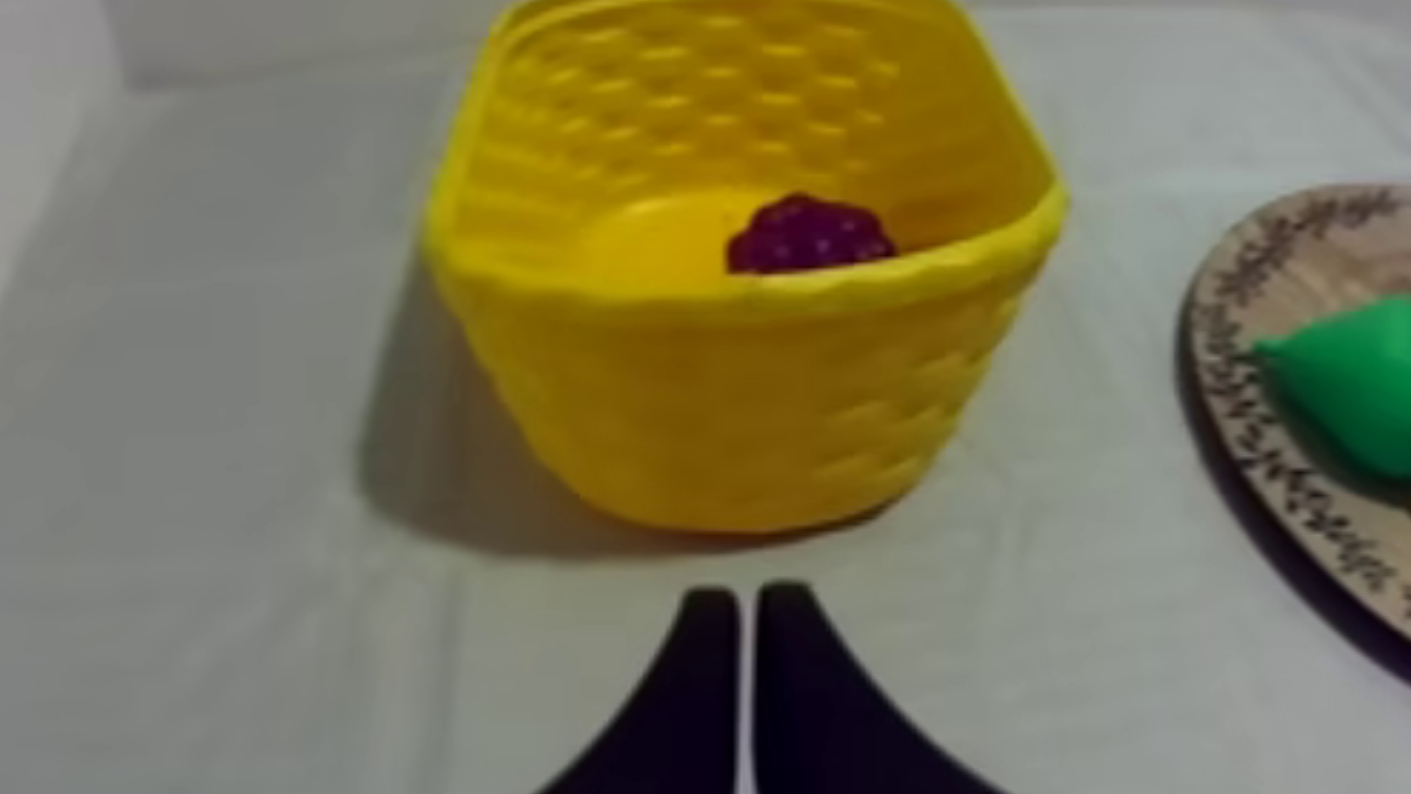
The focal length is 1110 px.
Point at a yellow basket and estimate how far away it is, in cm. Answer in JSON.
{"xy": [732, 404], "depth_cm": 30.9}
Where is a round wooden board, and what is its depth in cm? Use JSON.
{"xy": [1346, 244], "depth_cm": 46.7}
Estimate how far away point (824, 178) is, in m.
0.501
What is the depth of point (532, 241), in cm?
44.1
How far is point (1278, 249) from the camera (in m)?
0.462
